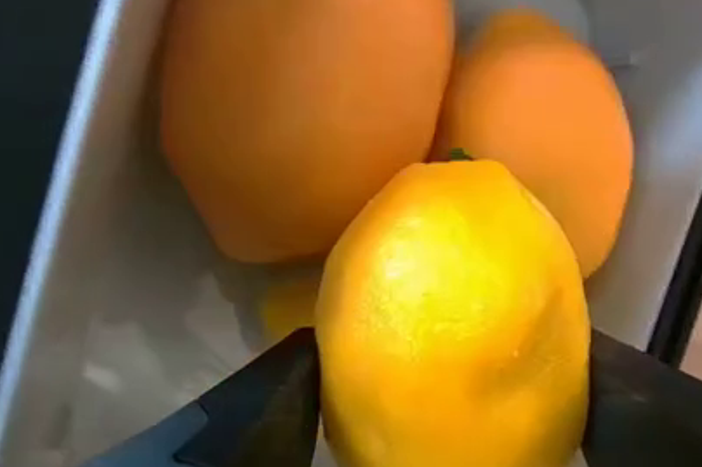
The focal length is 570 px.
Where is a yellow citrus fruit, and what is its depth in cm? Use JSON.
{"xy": [450, 316], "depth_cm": 8.1}
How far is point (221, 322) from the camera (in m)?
0.165
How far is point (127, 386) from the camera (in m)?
0.160
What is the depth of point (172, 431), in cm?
6.6
